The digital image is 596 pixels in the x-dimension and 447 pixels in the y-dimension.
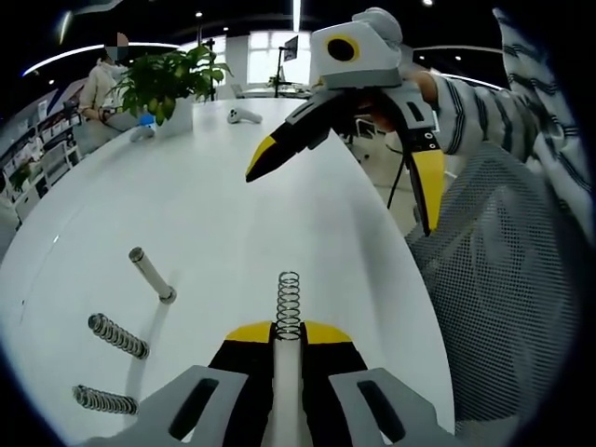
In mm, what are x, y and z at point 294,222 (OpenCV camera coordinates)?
(2, -11, 221)

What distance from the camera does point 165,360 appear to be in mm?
100

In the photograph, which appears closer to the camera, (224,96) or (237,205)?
(237,205)

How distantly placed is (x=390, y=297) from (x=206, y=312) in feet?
0.518

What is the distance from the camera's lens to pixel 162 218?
0.703 ft

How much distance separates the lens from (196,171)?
1.010 ft

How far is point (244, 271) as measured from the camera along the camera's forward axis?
169 mm

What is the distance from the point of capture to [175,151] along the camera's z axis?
396 millimetres

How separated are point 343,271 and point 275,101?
1.446m

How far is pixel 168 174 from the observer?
0.991ft

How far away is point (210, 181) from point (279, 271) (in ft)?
0.650

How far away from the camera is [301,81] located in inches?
142.29

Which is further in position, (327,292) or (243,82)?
(243,82)

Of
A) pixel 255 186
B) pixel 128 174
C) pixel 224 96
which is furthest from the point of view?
pixel 224 96

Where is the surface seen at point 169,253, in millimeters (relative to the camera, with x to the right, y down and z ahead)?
(-128, 23, 175)

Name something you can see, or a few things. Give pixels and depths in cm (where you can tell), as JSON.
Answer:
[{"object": "bare pin", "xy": [148, 274], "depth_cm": 11.2}, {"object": "spring", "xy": [290, 301]}, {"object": "potted plant", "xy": [171, 84], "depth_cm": 36.7}]

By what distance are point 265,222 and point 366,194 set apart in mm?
160

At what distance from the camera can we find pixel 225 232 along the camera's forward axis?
20.3 cm
